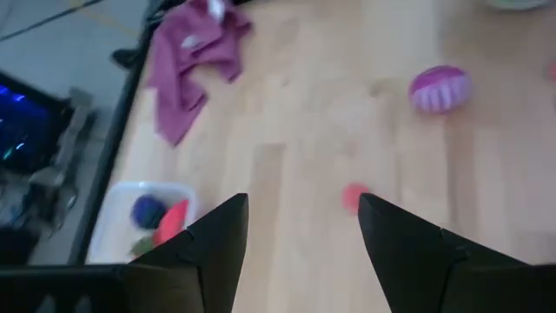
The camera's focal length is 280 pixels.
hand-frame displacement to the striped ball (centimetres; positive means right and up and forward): [+14.4, +3.0, +18.0]
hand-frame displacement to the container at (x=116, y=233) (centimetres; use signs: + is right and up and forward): [-25.9, -19.4, +26.2]
